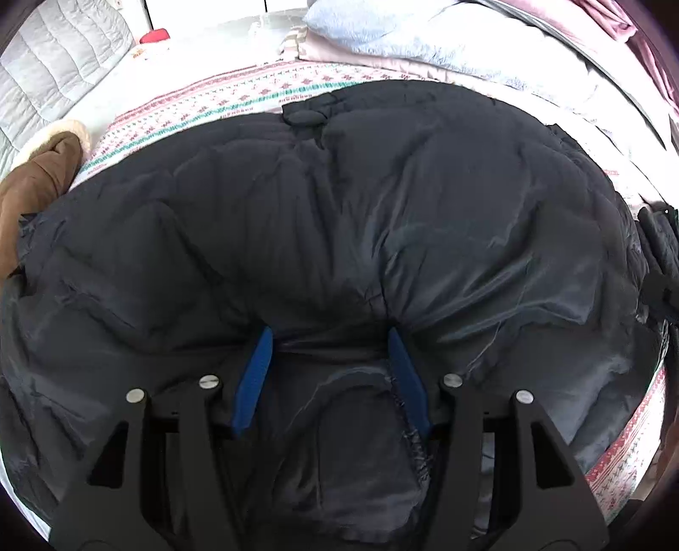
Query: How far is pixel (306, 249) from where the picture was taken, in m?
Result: 0.12 m
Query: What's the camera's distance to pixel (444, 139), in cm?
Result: 14 cm
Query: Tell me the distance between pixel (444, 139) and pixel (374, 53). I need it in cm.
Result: 27 cm
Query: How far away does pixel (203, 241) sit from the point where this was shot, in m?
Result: 0.12 m
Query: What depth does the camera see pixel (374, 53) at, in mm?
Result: 280 mm
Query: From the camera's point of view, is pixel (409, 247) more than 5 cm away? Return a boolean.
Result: true
